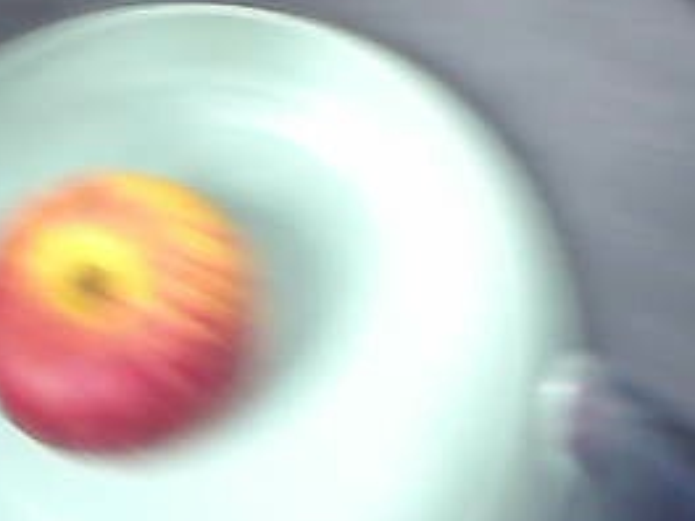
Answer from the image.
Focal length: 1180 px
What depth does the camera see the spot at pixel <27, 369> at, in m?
0.26
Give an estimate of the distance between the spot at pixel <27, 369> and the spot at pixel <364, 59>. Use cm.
13
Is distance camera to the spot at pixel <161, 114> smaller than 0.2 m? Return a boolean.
false
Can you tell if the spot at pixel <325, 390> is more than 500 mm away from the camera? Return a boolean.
false
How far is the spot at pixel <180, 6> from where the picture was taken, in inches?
13
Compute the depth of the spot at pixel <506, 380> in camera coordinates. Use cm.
31
